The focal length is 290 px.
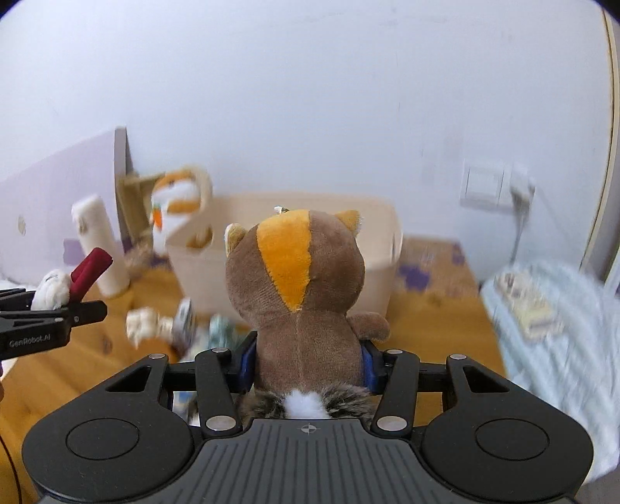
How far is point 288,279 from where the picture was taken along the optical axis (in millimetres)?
105

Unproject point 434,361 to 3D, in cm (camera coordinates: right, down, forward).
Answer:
(15.3, 10.7, 31.6)

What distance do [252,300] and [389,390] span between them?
61mm

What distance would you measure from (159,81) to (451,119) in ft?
2.08

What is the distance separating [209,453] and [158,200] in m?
0.53

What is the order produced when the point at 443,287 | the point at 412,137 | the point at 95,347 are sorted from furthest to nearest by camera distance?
1. the point at 412,137
2. the point at 443,287
3. the point at 95,347

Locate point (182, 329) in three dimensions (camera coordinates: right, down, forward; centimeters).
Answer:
(-13.6, 6.2, 29.3)

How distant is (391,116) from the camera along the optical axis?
1.538 ft

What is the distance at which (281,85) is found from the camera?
1.566ft

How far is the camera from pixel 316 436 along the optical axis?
0.05 m

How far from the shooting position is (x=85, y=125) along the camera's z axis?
0.58 m

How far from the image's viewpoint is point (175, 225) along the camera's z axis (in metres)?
0.48

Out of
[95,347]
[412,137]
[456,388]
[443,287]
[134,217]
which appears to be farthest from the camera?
[134,217]

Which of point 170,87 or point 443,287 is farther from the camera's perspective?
point 170,87

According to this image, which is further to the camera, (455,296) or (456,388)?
(455,296)

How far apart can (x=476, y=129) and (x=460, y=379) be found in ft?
1.80

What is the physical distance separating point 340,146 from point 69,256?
904mm

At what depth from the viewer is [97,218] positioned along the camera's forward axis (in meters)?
0.38

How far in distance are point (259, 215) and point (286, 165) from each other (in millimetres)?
146

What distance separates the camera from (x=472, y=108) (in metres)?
0.42

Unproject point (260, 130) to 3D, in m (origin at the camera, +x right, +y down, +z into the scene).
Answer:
(-0.095, -0.287, 0.534)

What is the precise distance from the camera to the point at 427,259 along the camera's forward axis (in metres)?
0.51
